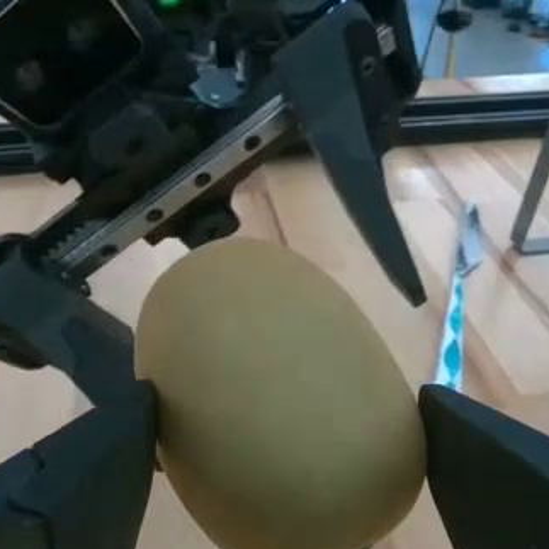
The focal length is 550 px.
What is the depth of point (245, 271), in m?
0.101
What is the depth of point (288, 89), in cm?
15.1
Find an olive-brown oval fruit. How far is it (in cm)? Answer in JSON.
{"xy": [291, 432], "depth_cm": 8.7}
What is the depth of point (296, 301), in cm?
9.9
